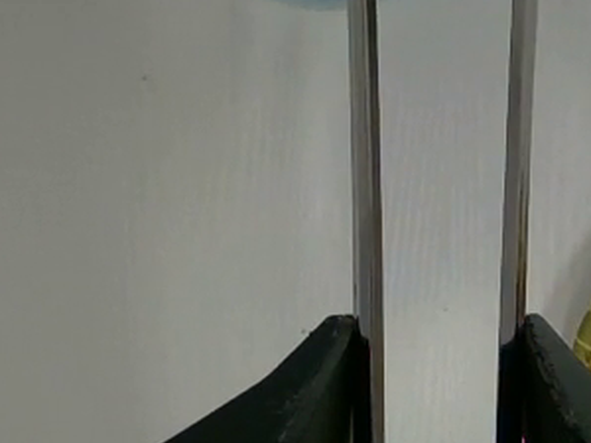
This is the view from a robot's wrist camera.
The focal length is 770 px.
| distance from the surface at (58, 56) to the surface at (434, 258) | 0.16 meters. |
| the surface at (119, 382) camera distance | 0.33 meters. |
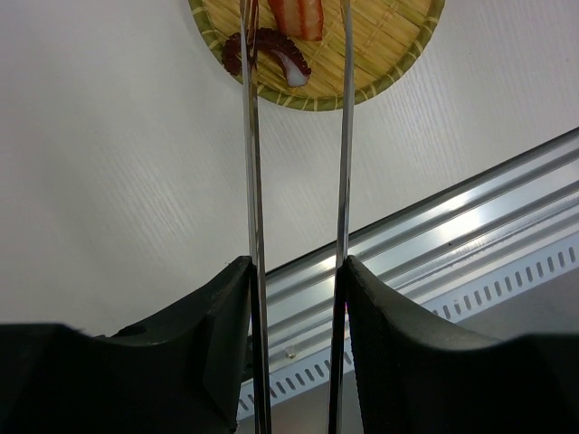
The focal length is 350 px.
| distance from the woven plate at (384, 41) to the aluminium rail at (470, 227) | 0.18 meters. |
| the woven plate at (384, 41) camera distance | 0.25 meters. |
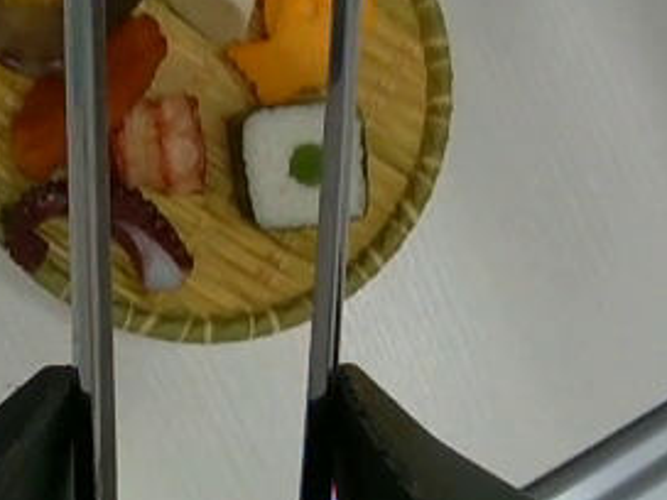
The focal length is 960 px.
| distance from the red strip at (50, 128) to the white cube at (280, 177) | 0.08 meters. |
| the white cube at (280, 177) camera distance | 0.32 meters. |
